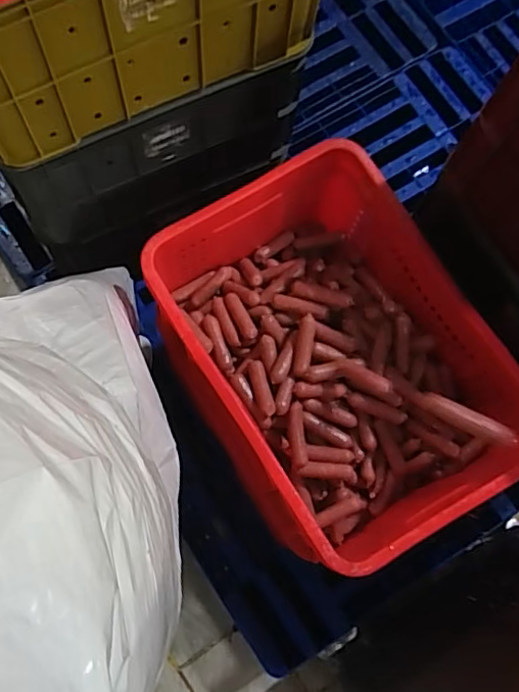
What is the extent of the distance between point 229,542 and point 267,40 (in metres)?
0.92

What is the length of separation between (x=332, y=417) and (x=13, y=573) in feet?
2.15

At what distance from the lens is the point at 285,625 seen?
1.14 metres

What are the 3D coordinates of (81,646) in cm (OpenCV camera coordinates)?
(-7.5, 12.7, 23.5)

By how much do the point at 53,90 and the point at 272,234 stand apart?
0.38 m

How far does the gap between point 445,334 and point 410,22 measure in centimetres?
101.2

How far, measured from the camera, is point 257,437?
751mm

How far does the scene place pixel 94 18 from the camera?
0.69 m

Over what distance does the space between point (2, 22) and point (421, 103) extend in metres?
1.14

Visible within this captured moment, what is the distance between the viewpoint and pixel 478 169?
812 mm

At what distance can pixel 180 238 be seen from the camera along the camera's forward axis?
818 mm

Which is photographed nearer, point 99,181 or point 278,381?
point 278,381

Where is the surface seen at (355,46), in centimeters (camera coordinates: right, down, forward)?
(23.1, -73.1, 152.2)

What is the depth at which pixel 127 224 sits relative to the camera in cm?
104.5

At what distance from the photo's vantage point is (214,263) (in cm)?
93.4

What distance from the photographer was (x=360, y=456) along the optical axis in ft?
2.80

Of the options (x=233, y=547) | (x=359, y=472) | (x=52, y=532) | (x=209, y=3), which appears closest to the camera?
(x=52, y=532)

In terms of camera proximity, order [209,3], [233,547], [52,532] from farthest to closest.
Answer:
[233,547] > [209,3] > [52,532]

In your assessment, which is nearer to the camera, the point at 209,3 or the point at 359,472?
the point at 209,3

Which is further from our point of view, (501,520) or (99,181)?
(501,520)

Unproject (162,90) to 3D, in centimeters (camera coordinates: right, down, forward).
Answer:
(-13.5, -35.4, 84.0)

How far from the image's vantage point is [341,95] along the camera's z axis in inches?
59.13

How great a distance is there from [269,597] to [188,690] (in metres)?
0.29
